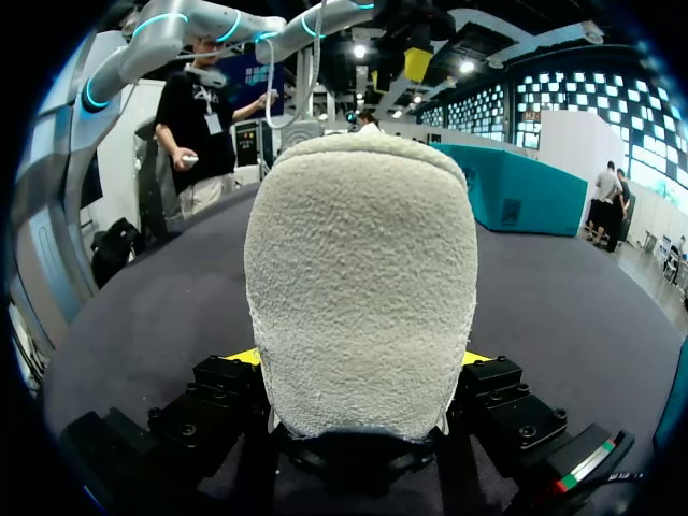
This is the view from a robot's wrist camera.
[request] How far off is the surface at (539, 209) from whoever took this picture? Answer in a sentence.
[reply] The distance between the lens and the surface at (539, 209) is 31.7 centimetres.
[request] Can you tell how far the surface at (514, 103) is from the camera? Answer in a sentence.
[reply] The distance between the lens and the surface at (514, 103) is 386.1 centimetres.
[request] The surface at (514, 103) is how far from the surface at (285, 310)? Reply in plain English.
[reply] Straight-line distance, the surface at (285, 310) to the surface at (514, 103): 718.2 centimetres.
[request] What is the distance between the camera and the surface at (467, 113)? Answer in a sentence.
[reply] The depth of the surface at (467, 113) is 524.1 centimetres.
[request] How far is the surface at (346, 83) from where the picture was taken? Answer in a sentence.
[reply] The surface at (346, 83) has a depth from the camera of 509.3 centimetres.
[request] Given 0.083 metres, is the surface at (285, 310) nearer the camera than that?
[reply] Yes.
